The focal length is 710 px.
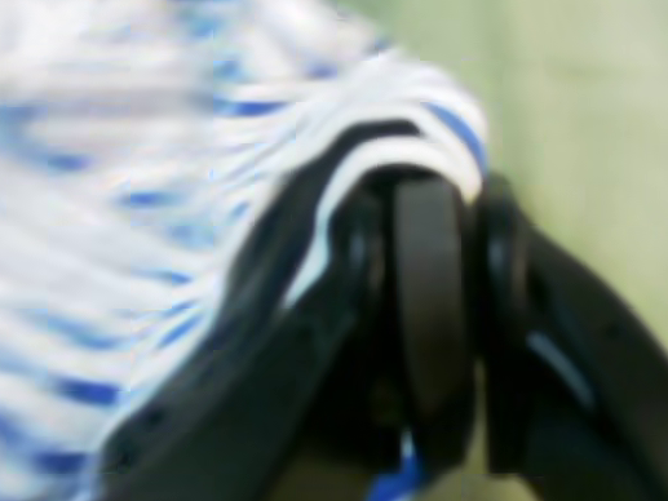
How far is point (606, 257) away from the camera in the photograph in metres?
0.253

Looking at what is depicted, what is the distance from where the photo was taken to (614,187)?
0.863ft

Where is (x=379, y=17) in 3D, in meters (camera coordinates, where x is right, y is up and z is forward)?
(0.020, 0.094, 0.291)

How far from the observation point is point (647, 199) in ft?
0.856

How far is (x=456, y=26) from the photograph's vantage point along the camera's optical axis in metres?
0.288

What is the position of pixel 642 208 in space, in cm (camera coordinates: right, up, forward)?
(12.0, 1.7, 26.0)

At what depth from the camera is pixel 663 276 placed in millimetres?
250

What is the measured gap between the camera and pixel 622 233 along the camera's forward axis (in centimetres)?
25.7

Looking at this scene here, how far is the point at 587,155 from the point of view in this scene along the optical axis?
0.267 m

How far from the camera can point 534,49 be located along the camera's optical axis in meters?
0.284

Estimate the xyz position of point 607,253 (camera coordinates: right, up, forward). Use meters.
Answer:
(0.103, -0.001, 0.254)

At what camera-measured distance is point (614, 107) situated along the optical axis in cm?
27.4
